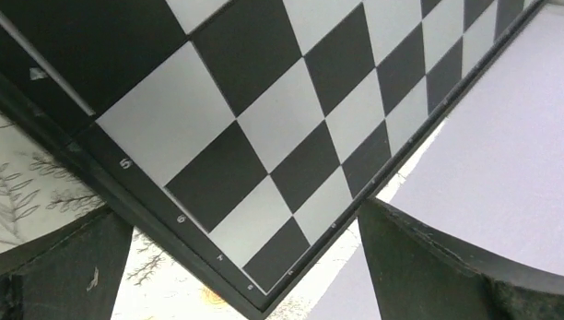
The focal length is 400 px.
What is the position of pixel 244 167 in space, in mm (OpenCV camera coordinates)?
(-15, 3, 160)

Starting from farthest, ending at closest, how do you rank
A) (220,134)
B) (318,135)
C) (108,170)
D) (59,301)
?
1. (318,135)
2. (220,134)
3. (108,170)
4. (59,301)

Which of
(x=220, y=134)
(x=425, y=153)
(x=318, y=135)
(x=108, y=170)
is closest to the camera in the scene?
(x=108, y=170)

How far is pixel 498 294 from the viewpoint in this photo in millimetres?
69

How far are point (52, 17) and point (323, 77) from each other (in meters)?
0.107

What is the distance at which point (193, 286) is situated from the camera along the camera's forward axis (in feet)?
0.668

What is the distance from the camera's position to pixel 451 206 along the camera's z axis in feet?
1.170

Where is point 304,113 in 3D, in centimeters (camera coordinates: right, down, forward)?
(0.9, -2.0, 17.2)

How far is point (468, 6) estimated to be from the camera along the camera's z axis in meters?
0.229

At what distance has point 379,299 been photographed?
0.130m

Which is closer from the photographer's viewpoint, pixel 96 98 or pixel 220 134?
pixel 96 98

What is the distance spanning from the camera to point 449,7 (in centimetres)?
21.5

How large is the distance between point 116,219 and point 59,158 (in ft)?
0.099

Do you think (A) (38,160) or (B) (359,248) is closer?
(A) (38,160)

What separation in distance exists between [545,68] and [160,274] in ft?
1.194

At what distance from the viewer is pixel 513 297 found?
2.58 inches

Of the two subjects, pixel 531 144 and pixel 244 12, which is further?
pixel 531 144

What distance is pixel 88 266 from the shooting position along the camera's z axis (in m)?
0.104

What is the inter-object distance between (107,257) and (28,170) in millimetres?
39

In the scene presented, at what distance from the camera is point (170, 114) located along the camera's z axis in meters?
0.125

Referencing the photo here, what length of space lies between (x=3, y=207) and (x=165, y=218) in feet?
0.171

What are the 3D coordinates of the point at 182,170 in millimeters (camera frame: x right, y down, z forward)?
(-35, 4, 138)

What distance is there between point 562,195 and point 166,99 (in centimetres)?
32.5
